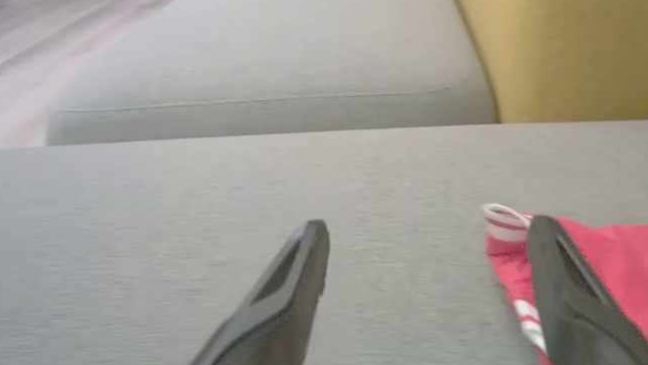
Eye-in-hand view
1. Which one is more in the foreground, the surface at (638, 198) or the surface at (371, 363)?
The surface at (371, 363).
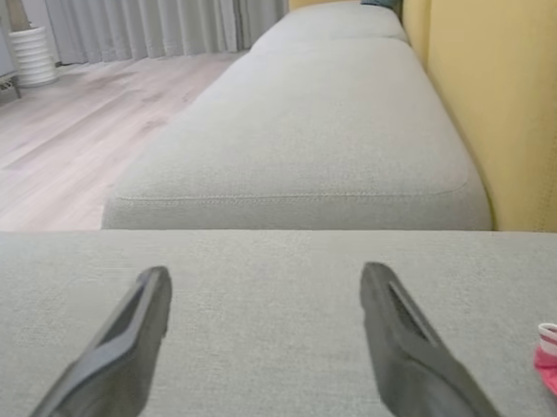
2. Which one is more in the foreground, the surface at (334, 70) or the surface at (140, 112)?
The surface at (334, 70).
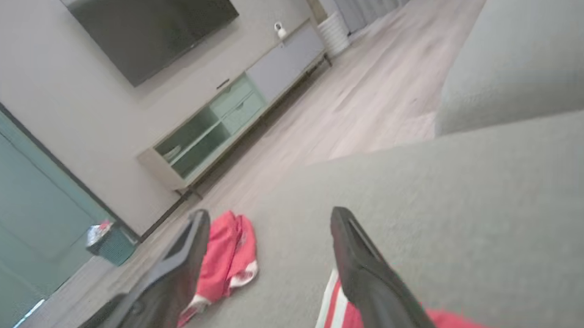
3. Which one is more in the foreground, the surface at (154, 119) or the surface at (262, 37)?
The surface at (154, 119).
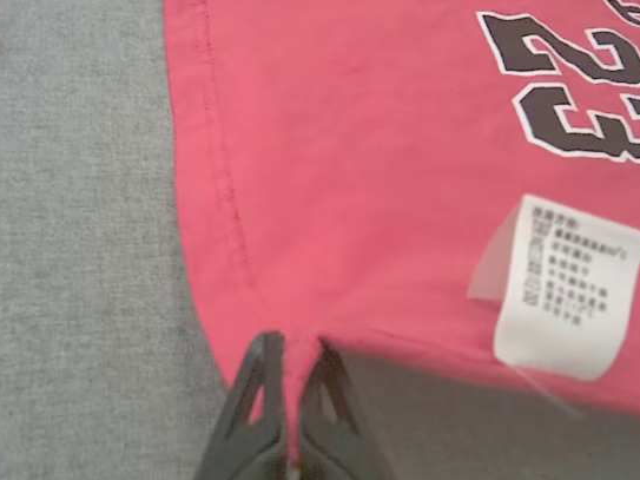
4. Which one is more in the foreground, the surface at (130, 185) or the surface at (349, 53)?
The surface at (130, 185).
